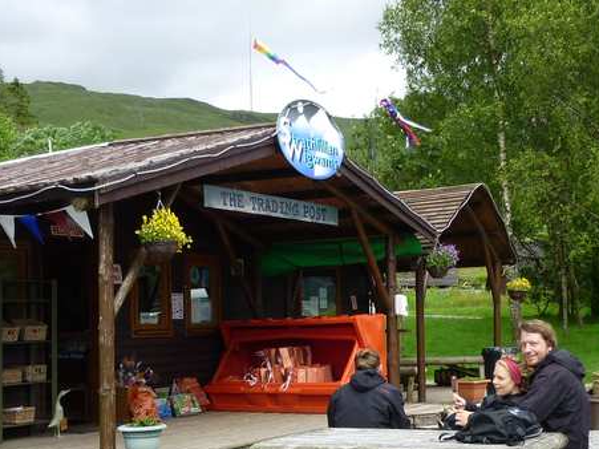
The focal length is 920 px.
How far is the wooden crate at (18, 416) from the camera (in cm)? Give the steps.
Opposite edges: (2, 415), (35, 415)
Physical span ≈ 33.3 cm
Span in the image = 35 - 2 = 33 px
Distance = focal length · physical span / span in the image = 920 · 33.3 / 33 = 928.4 cm
